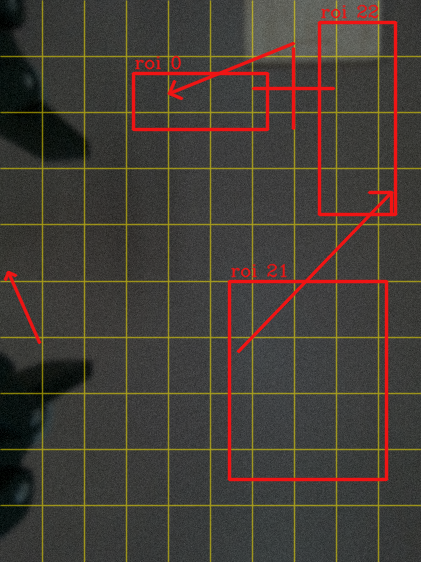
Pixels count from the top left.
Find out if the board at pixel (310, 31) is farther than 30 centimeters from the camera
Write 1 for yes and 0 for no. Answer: 1
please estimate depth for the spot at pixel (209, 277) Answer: 62.4 centimeters
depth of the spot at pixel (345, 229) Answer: 61.1 centimeters
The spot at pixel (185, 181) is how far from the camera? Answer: 62.7 centimeters
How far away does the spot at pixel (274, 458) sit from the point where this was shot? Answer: 61.4 centimeters
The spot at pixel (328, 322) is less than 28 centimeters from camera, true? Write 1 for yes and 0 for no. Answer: 0
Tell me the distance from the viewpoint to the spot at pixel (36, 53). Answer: 64.6 centimeters
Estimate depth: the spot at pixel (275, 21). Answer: 60.7 centimeters
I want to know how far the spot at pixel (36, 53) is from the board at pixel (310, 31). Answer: 51.5 centimeters
